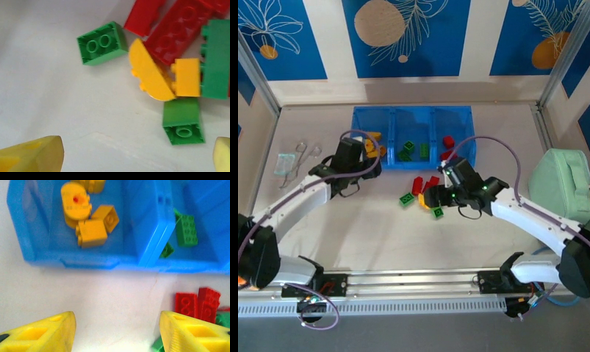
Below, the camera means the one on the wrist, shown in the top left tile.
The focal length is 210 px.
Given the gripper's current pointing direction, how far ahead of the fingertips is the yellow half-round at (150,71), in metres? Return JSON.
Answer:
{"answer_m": 0.095}
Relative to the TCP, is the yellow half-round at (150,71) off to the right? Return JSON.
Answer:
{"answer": true}
